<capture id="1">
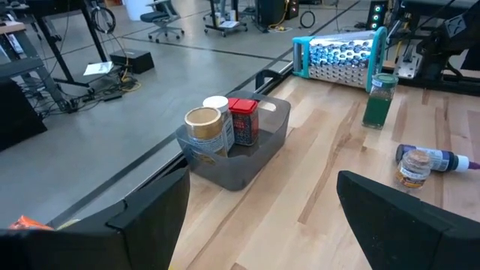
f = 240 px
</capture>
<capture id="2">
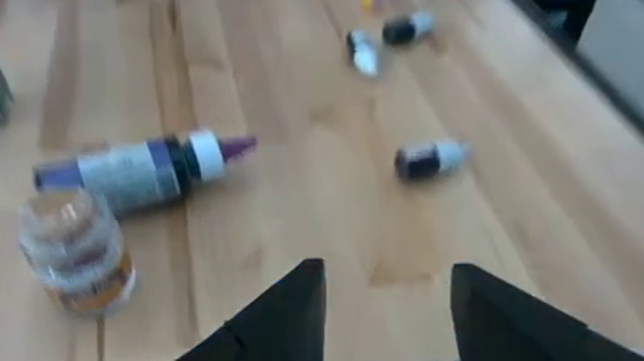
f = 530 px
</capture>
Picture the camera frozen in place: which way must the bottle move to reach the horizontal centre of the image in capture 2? Right
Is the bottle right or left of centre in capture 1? Right
